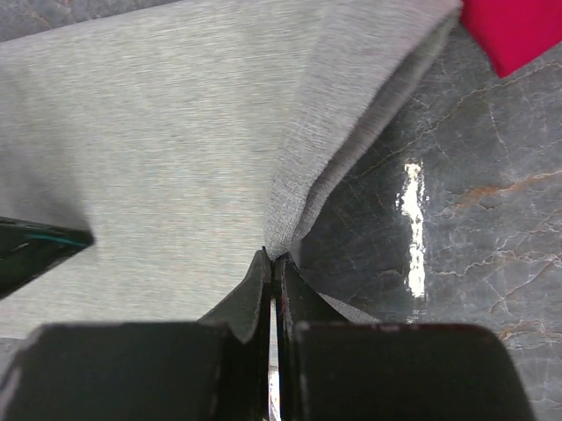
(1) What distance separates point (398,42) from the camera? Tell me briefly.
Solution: In this image, the depth of point (398,42) is roughly 0.163 metres.
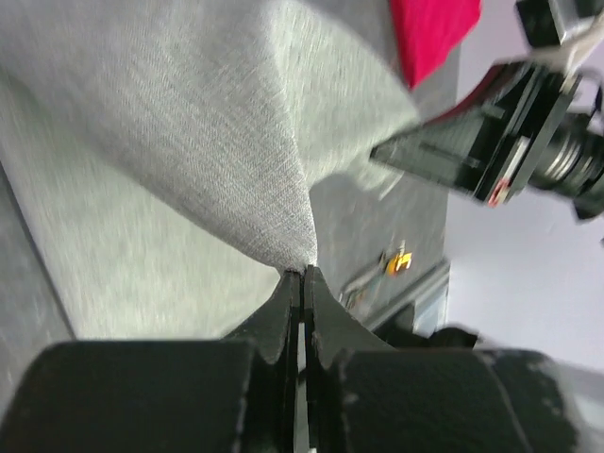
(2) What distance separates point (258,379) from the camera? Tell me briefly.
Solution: In this image, the depth of point (258,379) is roughly 0.040 metres.
